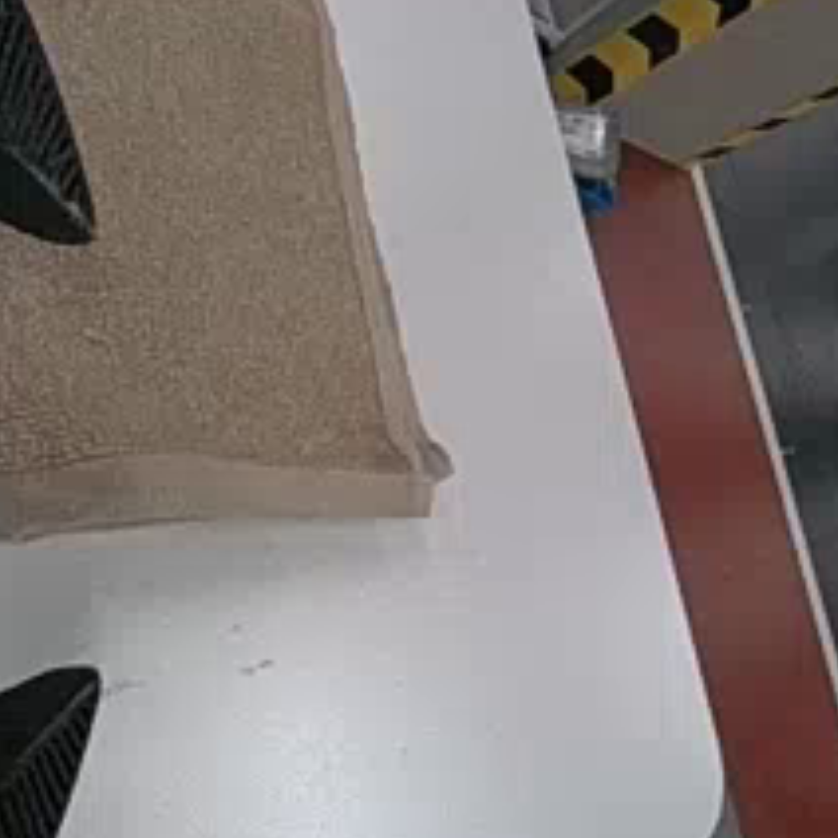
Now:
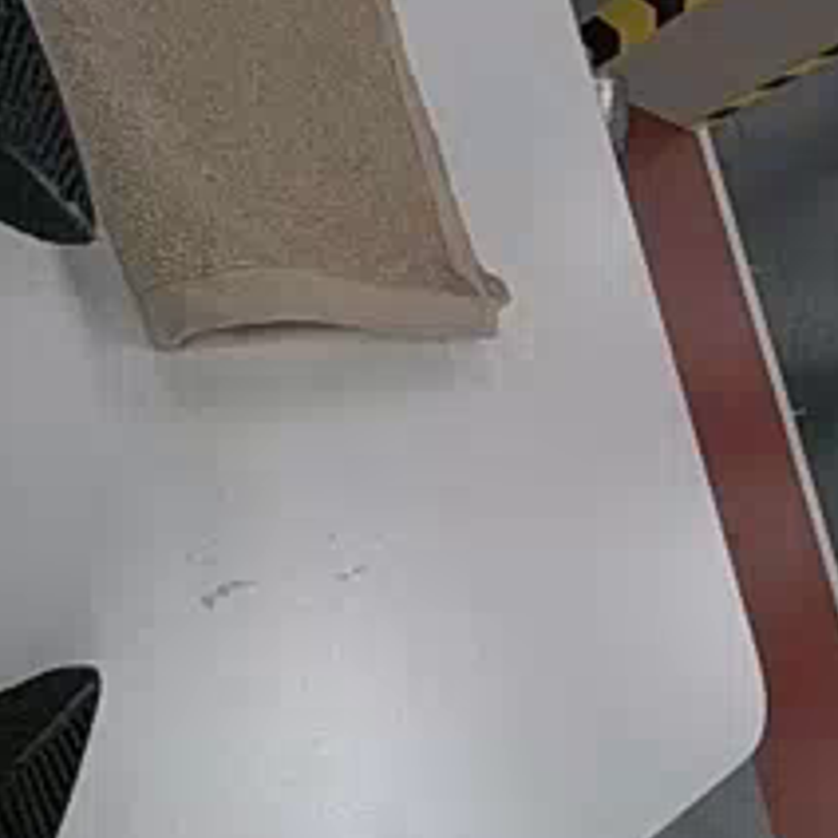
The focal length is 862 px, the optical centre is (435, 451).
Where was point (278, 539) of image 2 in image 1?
[177, 635]
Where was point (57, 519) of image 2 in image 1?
out of view
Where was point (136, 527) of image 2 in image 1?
[9, 629]
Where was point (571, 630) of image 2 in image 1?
[509, 720]
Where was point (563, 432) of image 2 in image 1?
[510, 505]
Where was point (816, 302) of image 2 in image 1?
[806, 341]
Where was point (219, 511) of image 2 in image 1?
[110, 607]
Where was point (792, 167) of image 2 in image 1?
[785, 207]
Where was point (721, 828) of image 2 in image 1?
out of view
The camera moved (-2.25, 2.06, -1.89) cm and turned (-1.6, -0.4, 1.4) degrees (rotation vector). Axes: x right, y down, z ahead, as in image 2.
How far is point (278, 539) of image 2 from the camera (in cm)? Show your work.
In image 1: (177, 635)
Lens distortion: small
Corrected for the turn = (177, 635) rotated by (1.6, 0.4, -1.4) degrees = (189, 616)
Shift in x = 189 - 278 = -89 px
Pixels from centre = 189 - 435 = -246 px
Depth = (focal length * move right - pixels from centre * move ahead) / shift = (862 * (-2.25) - (-246) * (-1.89)) / (-89) = (-1939.5 - 464.94) / (-89) = -2404.44 / (-89) = 27.0 cm
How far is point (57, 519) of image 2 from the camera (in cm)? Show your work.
In image 1: out of view, so can't triangulate
Estimated depth: about 22.5 cm
